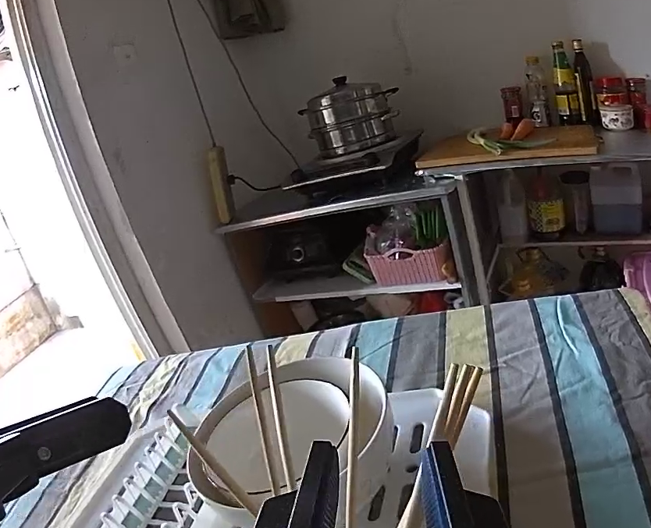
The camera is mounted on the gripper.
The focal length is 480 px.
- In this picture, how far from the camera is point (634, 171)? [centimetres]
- About 114.6 centimetres from the camera.
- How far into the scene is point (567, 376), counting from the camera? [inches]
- About 14.8 inches from the camera.
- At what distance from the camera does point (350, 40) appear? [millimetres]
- Approximately 1504 millimetres.
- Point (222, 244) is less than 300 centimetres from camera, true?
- Yep.
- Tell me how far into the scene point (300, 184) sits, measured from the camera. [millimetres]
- Roughly 1280 millimetres from the viewpoint.
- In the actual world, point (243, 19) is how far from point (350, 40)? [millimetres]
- Close to 381 millimetres.
